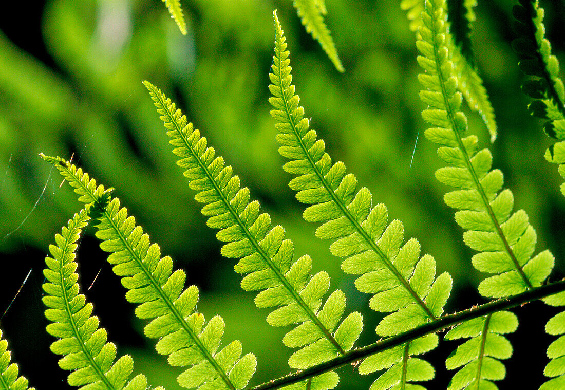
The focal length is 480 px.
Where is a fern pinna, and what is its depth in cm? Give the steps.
Location: (143, 292)
Endpoints: (41, 154), (226, 389)
Apparent size = √((226 - 41)² + (389 - 154)²) = 299 px
Physical size ≈ 8.0 cm
Depth = focal length · physical size / apparent size = 480 · 8.0 / 299 = 12.8 cm
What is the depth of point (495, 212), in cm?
12.7
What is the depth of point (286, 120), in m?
0.13
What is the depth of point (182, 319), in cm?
13.0
